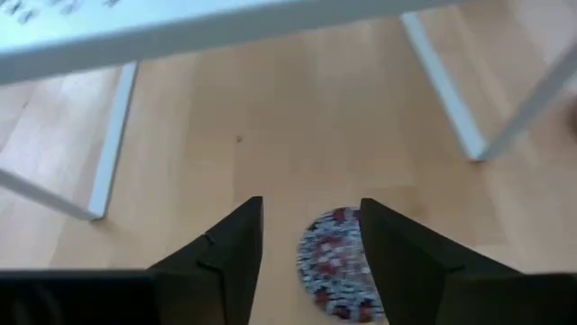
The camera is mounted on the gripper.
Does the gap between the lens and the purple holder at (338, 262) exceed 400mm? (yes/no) no
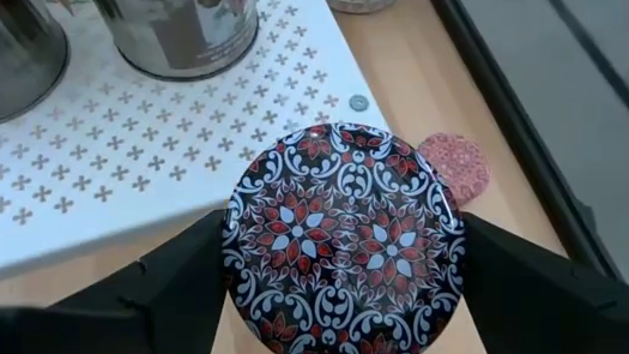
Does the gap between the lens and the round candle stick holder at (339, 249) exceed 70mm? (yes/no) yes
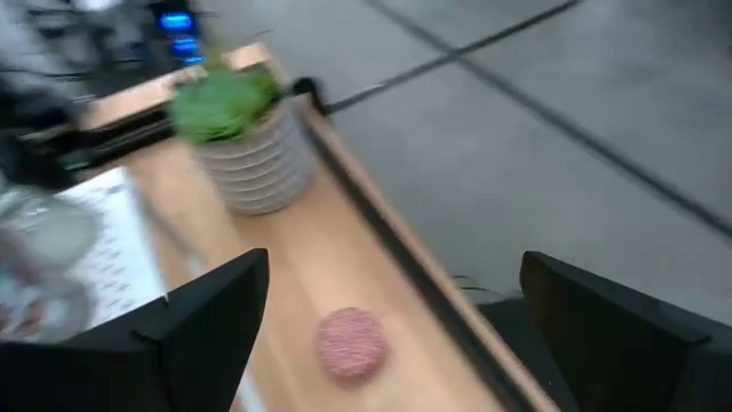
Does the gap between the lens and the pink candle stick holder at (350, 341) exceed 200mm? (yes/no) yes
